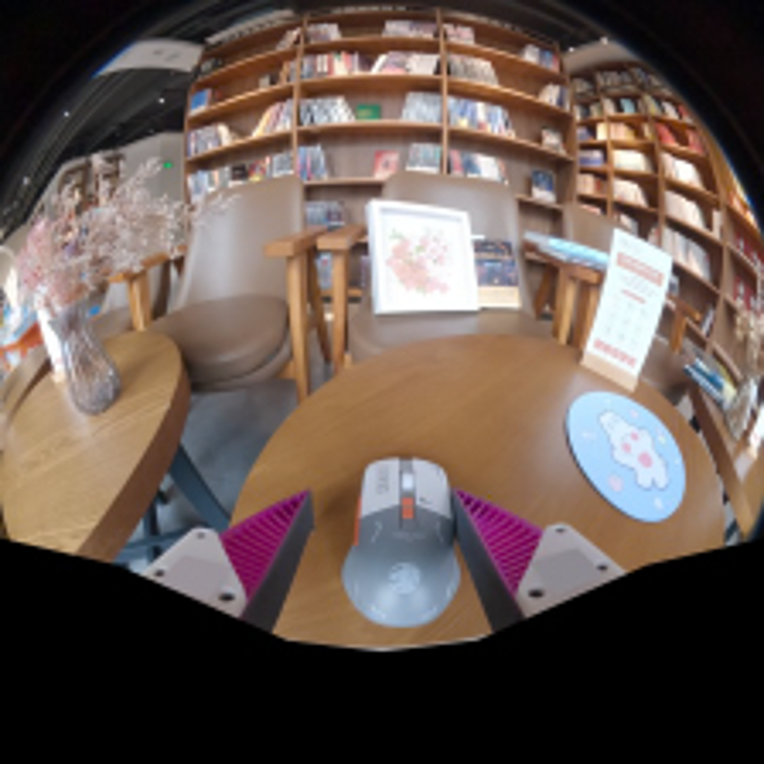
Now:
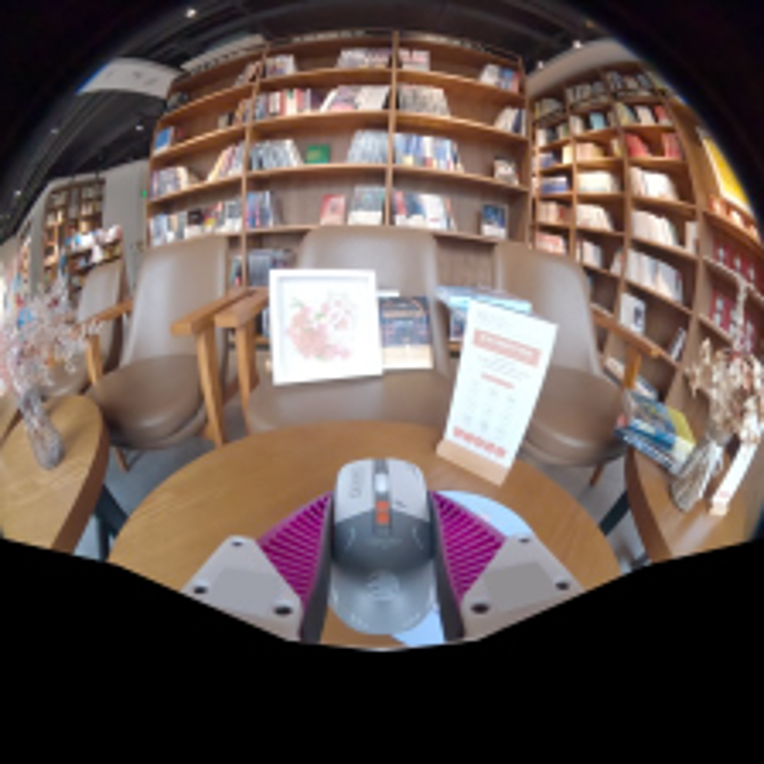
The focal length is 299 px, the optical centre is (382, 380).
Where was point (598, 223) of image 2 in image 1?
[634, 198]
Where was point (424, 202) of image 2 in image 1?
[479, 163]
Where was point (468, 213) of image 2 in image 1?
[519, 176]
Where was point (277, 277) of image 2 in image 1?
[378, 208]
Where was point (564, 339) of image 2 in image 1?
hidden
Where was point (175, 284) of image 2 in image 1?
[241, 223]
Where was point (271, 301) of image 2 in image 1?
[371, 231]
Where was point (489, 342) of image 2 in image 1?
[628, 264]
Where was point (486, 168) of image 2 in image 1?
[533, 136]
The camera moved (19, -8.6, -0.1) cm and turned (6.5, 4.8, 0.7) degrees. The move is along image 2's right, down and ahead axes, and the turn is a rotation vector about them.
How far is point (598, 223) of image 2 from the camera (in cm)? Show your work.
Same point in image 1: (634, 198)
Lens distortion: too large to triangulate
Depth ≈ 176.8 cm
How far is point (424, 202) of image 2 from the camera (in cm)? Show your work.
Same point in image 1: (479, 163)
Lens distortion: too large to triangulate
Depth ≈ 147.5 cm
